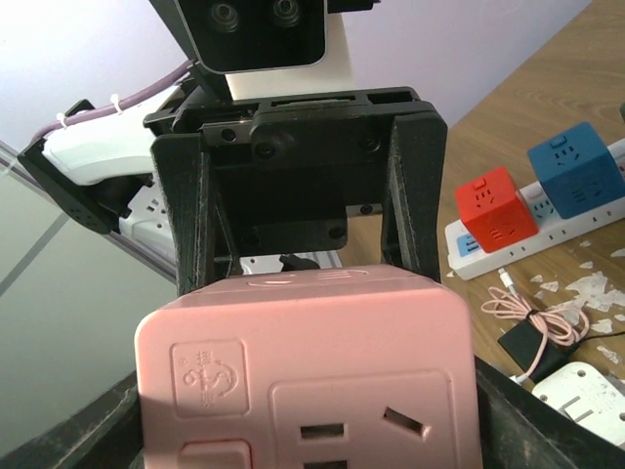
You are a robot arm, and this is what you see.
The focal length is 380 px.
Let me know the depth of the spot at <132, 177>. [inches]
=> Around 17.4 in.
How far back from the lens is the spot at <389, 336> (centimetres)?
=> Around 6.5 cm.
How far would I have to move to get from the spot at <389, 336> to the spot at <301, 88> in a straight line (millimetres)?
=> Around 115 mm.
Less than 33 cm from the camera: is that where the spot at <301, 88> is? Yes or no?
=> Yes.
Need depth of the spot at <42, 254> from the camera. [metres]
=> Around 0.747 m.
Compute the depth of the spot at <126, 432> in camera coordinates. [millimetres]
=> Around 65 mm.
